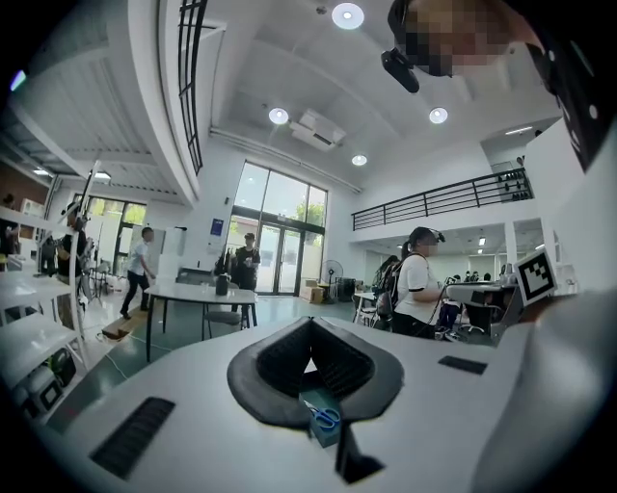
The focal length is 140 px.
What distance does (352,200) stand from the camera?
6.57 m

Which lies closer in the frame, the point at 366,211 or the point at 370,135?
the point at 370,135

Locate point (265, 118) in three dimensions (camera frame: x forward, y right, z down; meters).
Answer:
(3.758, -1.440, -4.152)

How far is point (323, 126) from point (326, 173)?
1902mm

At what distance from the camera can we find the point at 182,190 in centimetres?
238.1

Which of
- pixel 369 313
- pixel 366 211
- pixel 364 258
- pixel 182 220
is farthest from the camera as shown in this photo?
pixel 364 258

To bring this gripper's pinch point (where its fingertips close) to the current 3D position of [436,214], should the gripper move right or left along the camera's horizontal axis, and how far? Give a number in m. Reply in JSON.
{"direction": "right", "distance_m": 3.663}

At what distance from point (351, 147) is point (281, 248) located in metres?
4.80

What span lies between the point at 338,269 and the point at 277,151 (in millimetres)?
4600

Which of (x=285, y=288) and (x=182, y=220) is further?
(x=285, y=288)

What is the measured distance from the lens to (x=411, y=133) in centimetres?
383.5

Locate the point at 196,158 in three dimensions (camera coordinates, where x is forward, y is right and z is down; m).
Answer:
(2.953, -3.029, -2.333)

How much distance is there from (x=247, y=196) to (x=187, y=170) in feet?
7.56

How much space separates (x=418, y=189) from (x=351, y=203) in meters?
3.03

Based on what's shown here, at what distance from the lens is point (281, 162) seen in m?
4.95

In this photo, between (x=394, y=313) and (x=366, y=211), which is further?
(x=366, y=211)

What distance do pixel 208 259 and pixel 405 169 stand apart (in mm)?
7197

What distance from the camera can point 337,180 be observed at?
18.901 feet

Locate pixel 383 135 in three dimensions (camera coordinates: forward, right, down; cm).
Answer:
(420.1, 267.0, -401.3)

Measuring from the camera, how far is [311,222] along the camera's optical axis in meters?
5.73

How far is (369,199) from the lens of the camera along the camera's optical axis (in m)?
5.83

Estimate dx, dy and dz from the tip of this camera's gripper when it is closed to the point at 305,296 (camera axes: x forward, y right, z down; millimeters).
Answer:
(4689, -162, 1683)

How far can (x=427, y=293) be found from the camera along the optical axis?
2.696ft

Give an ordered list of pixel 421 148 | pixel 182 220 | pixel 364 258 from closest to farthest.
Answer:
1. pixel 182 220
2. pixel 421 148
3. pixel 364 258

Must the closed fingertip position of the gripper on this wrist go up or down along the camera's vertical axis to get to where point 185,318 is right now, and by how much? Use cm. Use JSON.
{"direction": "down", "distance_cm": 124.4}

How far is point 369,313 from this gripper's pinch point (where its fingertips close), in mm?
2636

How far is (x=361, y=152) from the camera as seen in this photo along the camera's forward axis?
5.19 m
